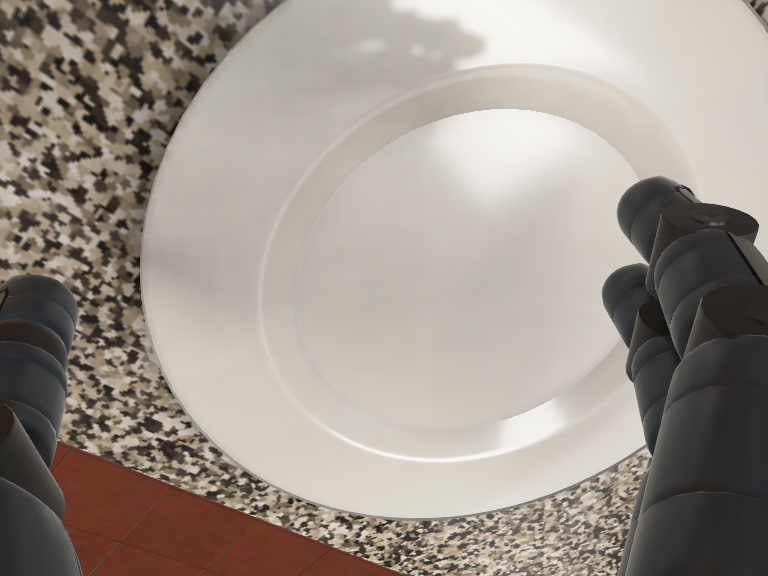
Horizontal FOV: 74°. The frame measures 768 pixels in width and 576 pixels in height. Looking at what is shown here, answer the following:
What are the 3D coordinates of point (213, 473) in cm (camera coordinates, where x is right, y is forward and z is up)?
(-9.1, 27.5, -9.9)

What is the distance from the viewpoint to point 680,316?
3.19 inches

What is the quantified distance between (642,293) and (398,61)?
0.105 m

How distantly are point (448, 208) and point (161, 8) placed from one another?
0.122 meters

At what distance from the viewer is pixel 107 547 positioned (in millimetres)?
1614

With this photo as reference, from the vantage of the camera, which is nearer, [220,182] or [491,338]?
[220,182]

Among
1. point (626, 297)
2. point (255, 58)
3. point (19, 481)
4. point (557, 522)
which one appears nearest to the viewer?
point (19, 481)

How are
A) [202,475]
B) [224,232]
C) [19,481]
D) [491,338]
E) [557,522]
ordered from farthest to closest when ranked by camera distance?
[557,522], [202,475], [491,338], [224,232], [19,481]

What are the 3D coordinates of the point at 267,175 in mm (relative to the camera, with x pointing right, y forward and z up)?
(-41, 181, 40)

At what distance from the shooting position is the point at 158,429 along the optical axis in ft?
0.833

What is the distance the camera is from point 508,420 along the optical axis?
0.276 meters

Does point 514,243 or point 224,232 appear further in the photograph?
point 514,243

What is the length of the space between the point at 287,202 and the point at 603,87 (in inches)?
4.75

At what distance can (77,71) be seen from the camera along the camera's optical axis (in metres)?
0.171

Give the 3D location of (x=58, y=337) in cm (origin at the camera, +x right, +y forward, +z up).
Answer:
(-6.9, 10.8, -1.0)

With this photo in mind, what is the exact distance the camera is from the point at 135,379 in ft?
0.777

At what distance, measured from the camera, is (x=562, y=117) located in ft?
0.640

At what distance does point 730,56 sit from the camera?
180 millimetres

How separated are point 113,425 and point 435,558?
222 mm

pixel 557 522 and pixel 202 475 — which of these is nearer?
pixel 202 475

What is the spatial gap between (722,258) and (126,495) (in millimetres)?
1752

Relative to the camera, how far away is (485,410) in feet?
0.890

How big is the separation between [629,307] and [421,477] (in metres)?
0.187
